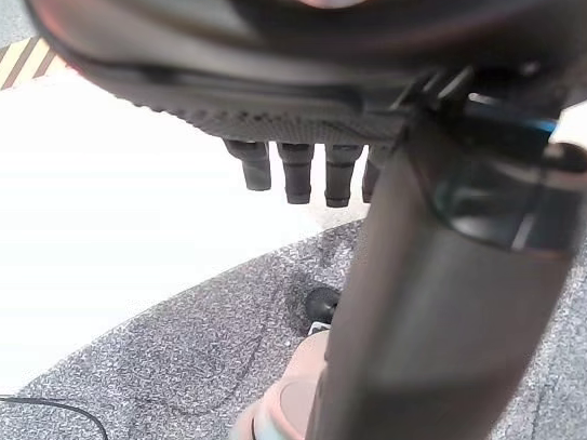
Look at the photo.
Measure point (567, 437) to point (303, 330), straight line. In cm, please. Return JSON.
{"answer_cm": 42.6}
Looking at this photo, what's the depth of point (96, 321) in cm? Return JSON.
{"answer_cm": 54.0}
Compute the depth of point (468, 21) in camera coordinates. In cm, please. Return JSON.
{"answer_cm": 4.7}
